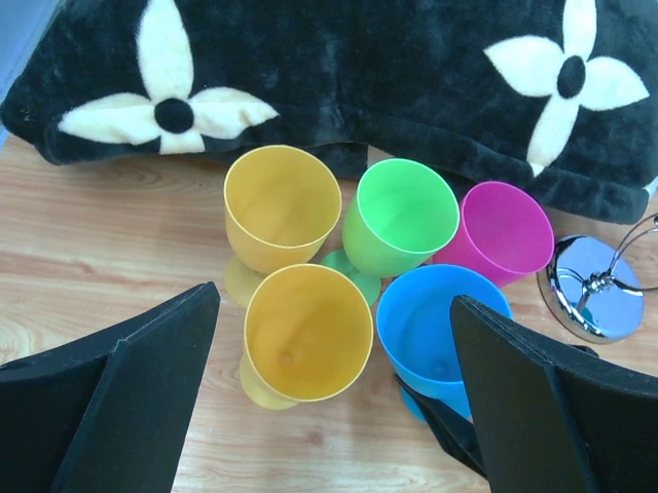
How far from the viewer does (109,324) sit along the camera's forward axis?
37.1 centimetres

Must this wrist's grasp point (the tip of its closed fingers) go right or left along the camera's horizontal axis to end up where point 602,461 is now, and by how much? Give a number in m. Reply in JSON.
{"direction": "right", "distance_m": 0.045}

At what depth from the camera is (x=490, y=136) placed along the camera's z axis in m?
0.385

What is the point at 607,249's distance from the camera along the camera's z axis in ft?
1.772

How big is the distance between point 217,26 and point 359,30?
113mm

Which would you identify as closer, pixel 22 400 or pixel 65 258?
pixel 22 400

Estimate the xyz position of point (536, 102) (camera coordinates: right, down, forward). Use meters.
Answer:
(0.183, -0.135, 0.364)

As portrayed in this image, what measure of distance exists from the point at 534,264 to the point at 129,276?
371 mm

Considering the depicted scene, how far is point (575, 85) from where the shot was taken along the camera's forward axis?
0.362m

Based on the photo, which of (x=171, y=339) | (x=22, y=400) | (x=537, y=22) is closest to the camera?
(x=22, y=400)

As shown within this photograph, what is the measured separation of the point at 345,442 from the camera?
0.378 meters

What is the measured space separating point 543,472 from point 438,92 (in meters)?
0.337

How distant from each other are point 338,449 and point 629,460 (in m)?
0.352

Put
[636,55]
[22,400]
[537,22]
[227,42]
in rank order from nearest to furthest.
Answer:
[22,400] < [227,42] < [537,22] < [636,55]

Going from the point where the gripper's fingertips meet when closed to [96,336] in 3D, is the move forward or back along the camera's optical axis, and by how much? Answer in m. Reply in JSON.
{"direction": "back", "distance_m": 0.055}

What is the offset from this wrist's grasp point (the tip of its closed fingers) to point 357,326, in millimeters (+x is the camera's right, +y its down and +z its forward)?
(16, 35, 132)

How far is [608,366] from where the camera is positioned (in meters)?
0.084

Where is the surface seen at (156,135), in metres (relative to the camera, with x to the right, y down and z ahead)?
(-0.147, -0.095, 0.329)

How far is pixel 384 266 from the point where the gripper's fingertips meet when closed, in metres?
0.170

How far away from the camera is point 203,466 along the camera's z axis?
13.46 inches

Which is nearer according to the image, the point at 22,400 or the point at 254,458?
the point at 22,400

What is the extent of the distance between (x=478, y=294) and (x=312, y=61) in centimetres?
22.9

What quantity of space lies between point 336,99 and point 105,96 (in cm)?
18.8

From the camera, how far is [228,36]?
0.316m

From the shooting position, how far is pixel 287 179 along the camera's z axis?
325 millimetres

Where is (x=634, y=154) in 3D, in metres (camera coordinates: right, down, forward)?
(0.298, -0.095, 0.394)

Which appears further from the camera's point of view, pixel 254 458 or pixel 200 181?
pixel 200 181
